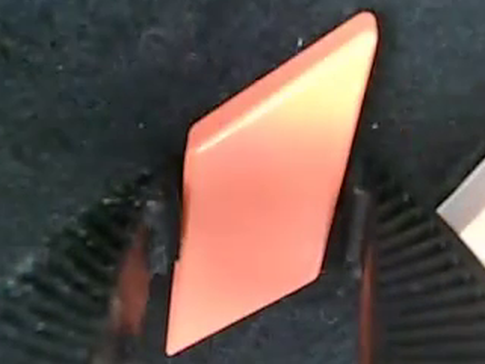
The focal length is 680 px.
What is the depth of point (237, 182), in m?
0.114
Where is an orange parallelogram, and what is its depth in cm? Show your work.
Position in the image: (266, 157)
Edge pixels: (185, 162), (335, 200)
Size in the image = √((335 − 185)² + (200 − 162)²) = 155 px
Actual size ≈ 2.7 cm
Depth = focal length × actual size / size in the image = 680 × 2.7 / 155 = 11.8 cm
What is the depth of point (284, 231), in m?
0.120
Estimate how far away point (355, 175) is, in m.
0.115
